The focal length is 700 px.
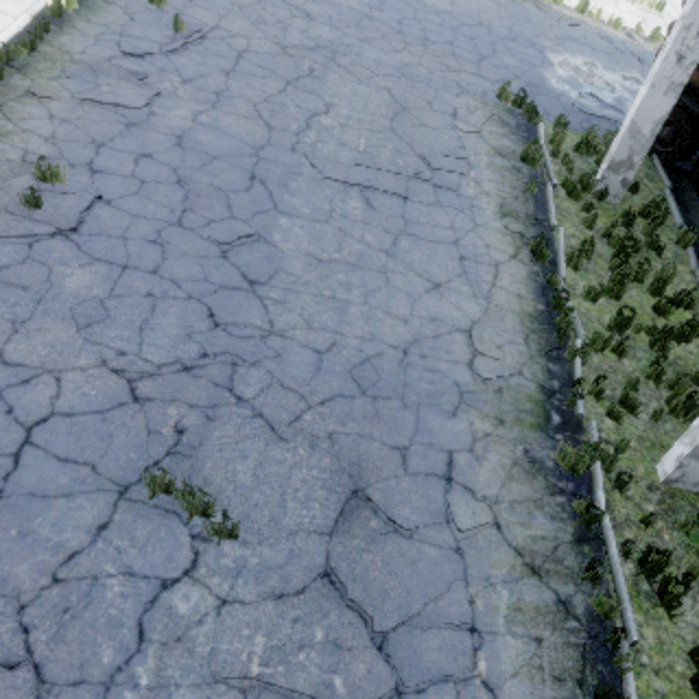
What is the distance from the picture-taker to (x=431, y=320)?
9654 millimetres

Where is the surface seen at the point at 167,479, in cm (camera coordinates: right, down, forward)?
(-167, 127, 714)

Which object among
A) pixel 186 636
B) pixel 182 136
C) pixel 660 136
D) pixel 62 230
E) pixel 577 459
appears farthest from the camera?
pixel 660 136

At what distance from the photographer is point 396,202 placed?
11520 mm

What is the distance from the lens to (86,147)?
10.6m

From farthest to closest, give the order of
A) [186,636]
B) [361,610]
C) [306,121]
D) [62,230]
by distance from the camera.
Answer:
1. [306,121]
2. [62,230]
3. [361,610]
4. [186,636]

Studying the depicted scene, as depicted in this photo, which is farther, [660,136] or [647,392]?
[660,136]

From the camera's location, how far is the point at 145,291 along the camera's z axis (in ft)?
29.2

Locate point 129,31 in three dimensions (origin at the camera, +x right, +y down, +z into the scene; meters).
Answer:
(-3.52, -5.34, 13.13)

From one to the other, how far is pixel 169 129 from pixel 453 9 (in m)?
10.6

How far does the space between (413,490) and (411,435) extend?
2.54ft

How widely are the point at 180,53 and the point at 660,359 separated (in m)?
9.68

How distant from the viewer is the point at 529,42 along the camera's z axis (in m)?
18.5

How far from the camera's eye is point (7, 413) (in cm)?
736

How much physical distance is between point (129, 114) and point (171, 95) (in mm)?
975

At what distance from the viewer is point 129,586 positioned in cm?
635

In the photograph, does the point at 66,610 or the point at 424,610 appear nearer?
the point at 66,610

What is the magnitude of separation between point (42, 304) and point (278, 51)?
8032mm

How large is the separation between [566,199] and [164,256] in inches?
297

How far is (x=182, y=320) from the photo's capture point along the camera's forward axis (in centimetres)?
869

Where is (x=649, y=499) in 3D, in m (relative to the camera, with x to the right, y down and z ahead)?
(3.78, 1.89, 8.14)

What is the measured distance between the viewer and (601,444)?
7.89m

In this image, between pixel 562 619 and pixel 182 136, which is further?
pixel 182 136
